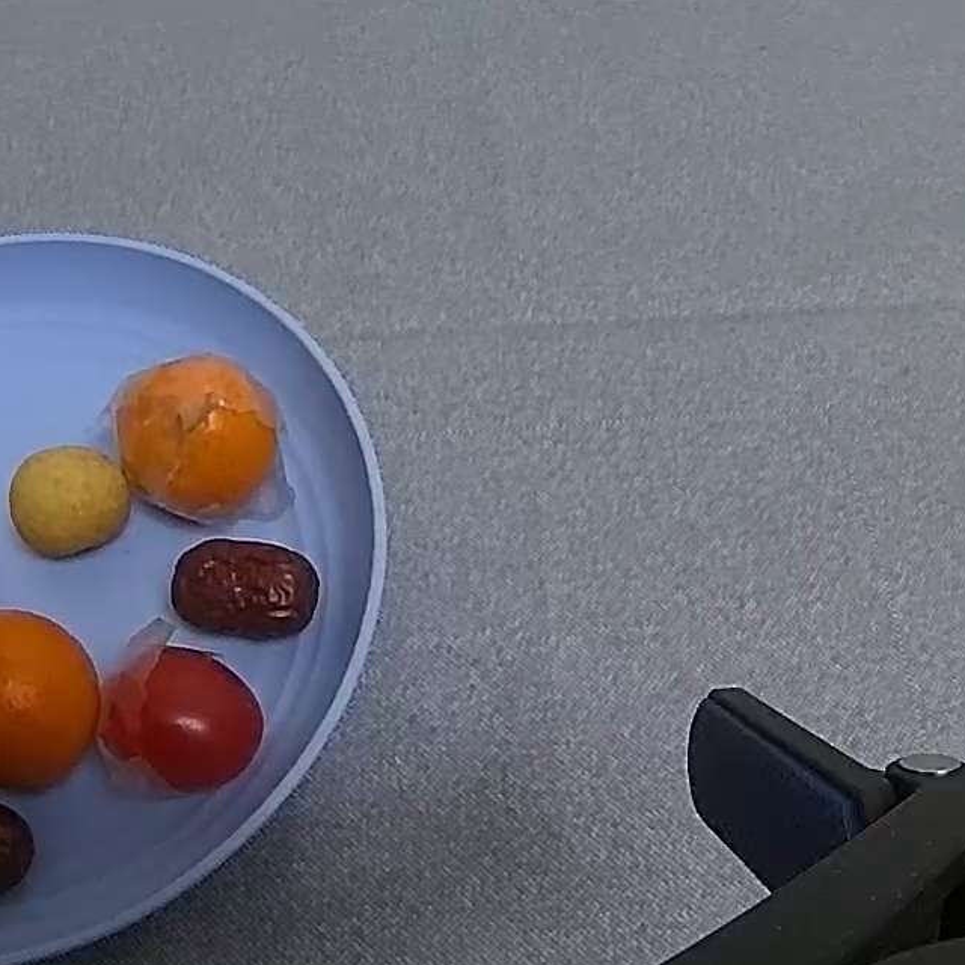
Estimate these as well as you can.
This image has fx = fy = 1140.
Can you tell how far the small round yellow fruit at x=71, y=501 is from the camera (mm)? 258 millimeters
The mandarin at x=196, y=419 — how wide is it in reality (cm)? 3.7 centimeters
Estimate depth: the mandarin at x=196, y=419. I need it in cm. 25.3 centimeters
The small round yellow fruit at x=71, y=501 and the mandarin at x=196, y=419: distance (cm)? 3.6 centimeters
